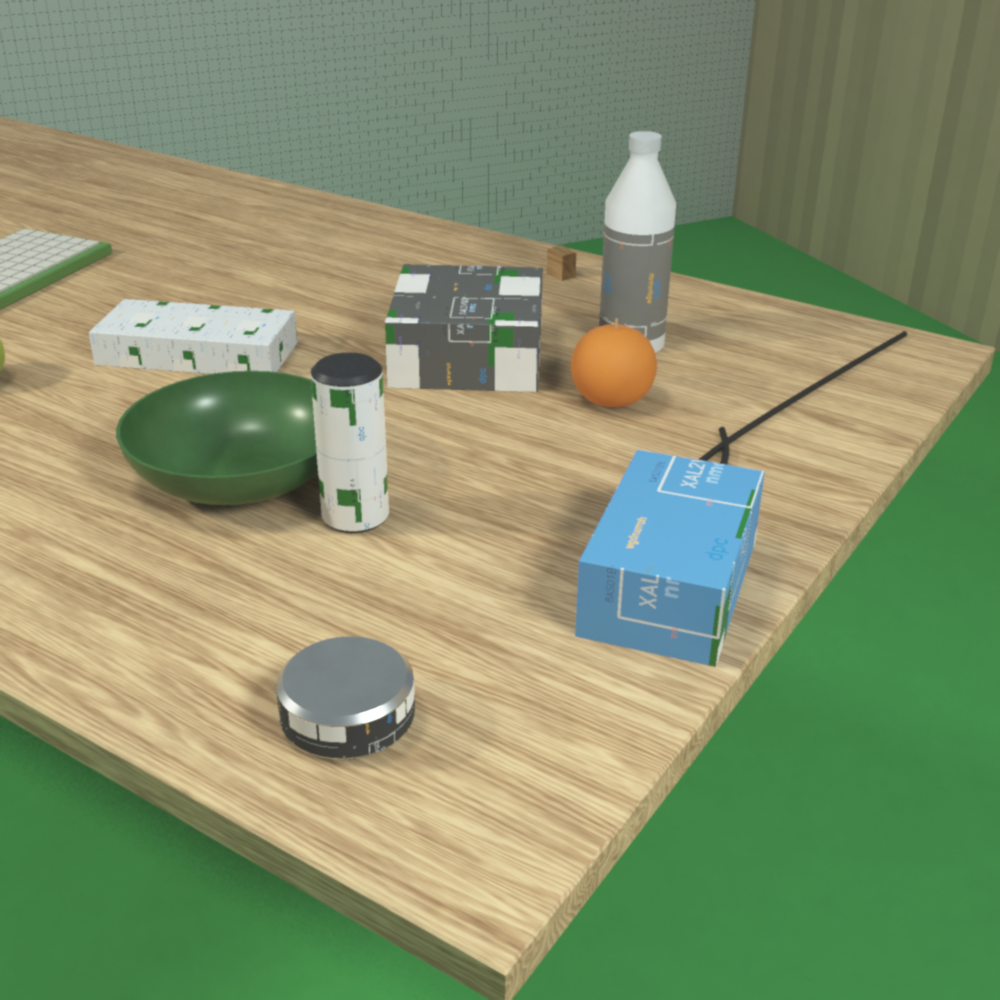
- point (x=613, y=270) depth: 1.22m
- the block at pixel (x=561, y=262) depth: 1.42m
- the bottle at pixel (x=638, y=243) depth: 1.20m
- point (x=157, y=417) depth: 1.06m
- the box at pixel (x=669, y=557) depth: 0.83m
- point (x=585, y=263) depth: 1.48m
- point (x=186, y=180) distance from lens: 1.74m
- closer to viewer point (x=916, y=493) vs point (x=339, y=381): point (x=339, y=381)
